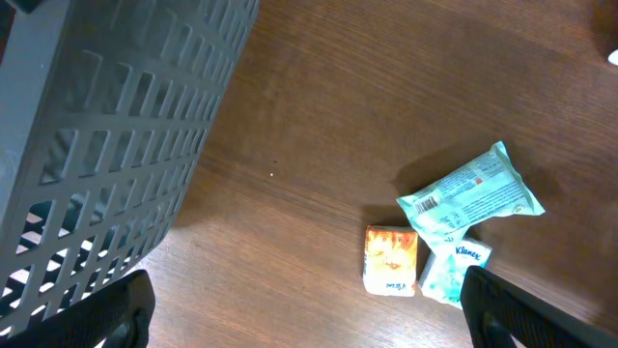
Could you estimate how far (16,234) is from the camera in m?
0.138

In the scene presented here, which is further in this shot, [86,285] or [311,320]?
[311,320]

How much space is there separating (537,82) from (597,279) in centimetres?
23.1

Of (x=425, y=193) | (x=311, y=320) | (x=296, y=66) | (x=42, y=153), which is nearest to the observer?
(x=42, y=153)

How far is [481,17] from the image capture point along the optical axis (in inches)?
13.26

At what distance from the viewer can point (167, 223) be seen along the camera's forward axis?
14.32 inches

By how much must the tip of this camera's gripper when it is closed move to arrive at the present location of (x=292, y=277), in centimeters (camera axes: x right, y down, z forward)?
(-2.2, 9.3, 29.0)

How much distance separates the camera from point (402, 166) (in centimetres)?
36.0

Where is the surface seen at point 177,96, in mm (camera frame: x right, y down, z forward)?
(-103, -61, 241)

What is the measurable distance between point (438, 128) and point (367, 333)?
0.260 metres

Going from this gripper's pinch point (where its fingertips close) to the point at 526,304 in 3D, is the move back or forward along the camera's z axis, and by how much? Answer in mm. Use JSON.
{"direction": "back", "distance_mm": 25}

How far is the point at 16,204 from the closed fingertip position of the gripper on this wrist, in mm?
128

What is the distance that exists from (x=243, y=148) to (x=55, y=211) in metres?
0.227

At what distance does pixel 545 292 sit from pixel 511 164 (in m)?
0.162

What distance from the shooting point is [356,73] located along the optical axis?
355 millimetres

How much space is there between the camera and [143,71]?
0.601 feet

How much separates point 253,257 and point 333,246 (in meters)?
0.100

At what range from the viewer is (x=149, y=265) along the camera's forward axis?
0.403 metres

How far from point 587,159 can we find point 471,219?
5.97 inches

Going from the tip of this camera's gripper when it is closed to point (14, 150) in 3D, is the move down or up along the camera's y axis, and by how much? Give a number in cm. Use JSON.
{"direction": "up", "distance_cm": 4.3}

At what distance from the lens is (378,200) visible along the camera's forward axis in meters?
0.366

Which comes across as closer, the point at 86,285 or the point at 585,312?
the point at 86,285

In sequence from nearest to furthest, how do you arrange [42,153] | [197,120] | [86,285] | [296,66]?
[42,153]
[86,285]
[197,120]
[296,66]

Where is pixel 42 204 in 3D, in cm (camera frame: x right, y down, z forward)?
(-14.1, 1.5, 16.2)

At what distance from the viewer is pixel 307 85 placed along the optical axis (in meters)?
0.362

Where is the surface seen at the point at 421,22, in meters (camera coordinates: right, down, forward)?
(0.122, -0.168, 0.344)

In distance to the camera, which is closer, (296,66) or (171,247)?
(296,66)
